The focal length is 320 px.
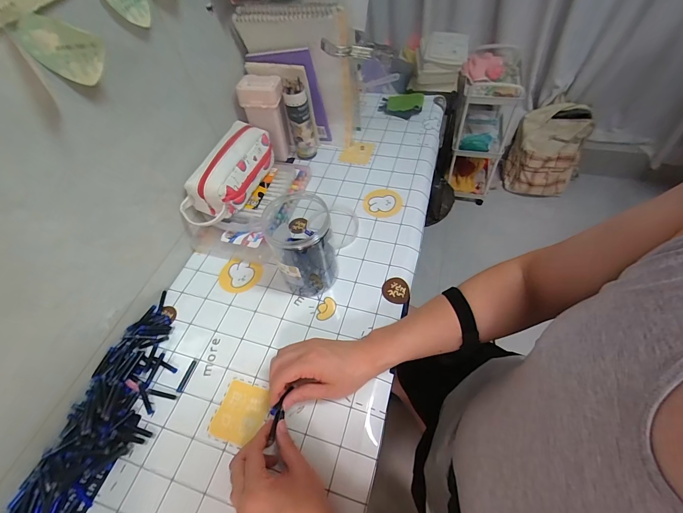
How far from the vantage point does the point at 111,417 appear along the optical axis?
44.9cm

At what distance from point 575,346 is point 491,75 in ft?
5.040

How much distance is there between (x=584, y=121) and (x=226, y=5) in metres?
1.616

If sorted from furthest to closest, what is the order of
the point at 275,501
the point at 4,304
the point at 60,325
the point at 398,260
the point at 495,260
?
the point at 495,260
the point at 398,260
the point at 60,325
the point at 4,304
the point at 275,501

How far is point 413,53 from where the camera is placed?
1.402 meters

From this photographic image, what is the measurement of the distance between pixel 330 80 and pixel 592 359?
0.649 meters

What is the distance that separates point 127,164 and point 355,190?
416mm

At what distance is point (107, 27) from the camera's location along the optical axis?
0.405m

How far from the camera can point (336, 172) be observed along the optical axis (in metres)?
0.753

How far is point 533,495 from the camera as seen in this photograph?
0.883 feet

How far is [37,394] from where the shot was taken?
0.423 metres

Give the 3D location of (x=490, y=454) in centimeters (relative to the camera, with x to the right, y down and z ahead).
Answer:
(15.6, 20.8, 33.8)

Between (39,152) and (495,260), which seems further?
(495,260)

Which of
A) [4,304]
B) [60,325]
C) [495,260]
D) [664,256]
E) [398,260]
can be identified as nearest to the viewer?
[664,256]

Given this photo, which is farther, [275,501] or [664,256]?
[275,501]

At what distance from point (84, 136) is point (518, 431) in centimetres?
60.2

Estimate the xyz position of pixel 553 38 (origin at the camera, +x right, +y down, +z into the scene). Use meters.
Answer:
(1.154, -1.182, 1.753)

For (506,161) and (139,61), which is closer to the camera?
(139,61)

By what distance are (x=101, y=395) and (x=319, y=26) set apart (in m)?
0.696

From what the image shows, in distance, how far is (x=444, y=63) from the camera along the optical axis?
126.6 cm

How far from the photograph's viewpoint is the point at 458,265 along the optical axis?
166.2cm

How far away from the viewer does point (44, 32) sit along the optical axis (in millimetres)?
336

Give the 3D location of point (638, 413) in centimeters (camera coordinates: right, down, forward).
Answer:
(19.0, 10.0, 20.7)
